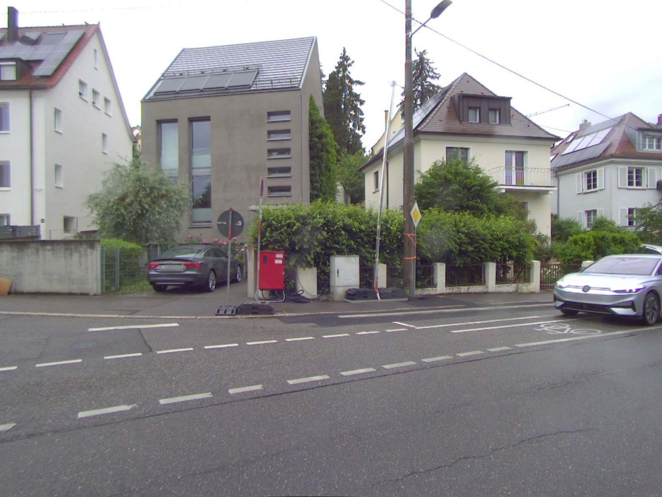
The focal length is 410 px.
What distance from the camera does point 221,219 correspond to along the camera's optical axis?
889cm

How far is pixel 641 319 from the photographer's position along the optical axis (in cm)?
957

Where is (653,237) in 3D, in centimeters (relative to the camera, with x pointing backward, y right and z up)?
(-2563, 1946, 62)

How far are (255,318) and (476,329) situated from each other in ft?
14.3

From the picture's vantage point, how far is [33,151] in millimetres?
21053

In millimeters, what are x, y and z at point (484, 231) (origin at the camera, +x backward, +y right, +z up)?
(-14859, 5467, 591)

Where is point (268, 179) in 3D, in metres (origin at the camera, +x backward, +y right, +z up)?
(-18.45, -2.87, 3.02)

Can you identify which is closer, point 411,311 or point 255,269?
point 255,269

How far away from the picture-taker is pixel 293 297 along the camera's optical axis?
10661mm

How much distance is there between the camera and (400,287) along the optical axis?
12.7 m

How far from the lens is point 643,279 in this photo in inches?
373

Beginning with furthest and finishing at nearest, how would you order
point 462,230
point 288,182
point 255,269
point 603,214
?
point 603,214
point 288,182
point 462,230
point 255,269

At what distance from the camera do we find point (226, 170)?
61.1 ft

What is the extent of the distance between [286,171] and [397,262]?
26.1 feet

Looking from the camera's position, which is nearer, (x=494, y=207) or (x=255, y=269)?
(x=255, y=269)

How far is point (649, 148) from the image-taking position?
33.5 meters

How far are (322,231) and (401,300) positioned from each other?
2.82m

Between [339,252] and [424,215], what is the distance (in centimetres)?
388

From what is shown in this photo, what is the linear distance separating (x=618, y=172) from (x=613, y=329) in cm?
3001

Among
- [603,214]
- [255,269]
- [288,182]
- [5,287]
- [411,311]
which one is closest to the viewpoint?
[255,269]

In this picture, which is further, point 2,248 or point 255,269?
point 2,248

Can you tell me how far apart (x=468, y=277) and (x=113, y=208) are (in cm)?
1316

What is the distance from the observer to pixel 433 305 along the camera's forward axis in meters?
10.6
